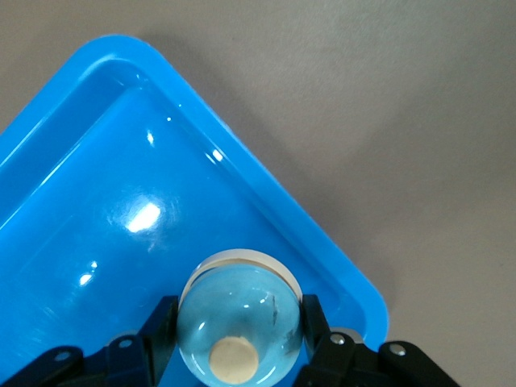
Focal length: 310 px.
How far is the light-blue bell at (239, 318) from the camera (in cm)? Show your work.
Physical span ≈ 5.4 cm
Edges: (177, 318), (301, 318)
Apparent span = 301 - 177 = 124 px
Depth = focal length × physical span / apparent span = 310 × 5.4 / 124 = 13.5 cm
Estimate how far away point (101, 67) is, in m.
0.18
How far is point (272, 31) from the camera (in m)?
0.20
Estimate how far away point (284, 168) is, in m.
0.22
